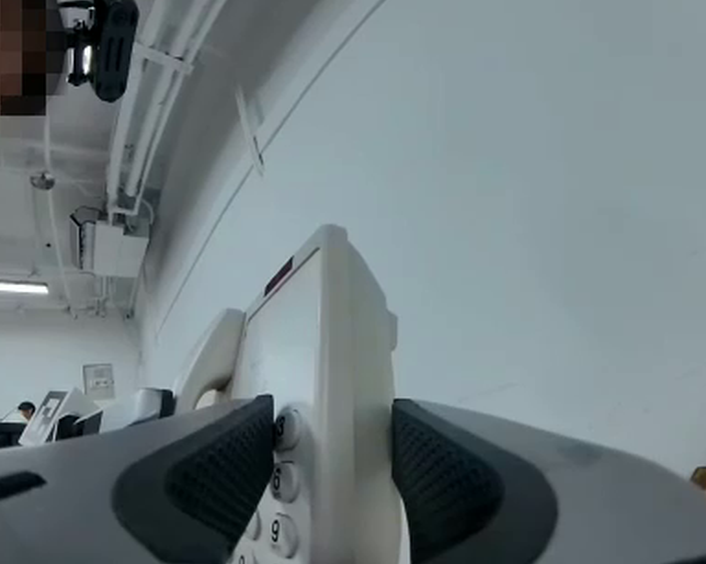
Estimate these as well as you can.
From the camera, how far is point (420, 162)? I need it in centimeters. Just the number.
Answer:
61.7
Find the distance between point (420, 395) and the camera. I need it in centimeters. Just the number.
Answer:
59.8
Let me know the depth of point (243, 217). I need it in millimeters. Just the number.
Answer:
1227
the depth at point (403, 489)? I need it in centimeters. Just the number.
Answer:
8.6
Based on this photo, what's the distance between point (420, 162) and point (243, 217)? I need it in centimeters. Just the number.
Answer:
91.1
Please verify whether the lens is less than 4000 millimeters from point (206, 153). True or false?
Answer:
true
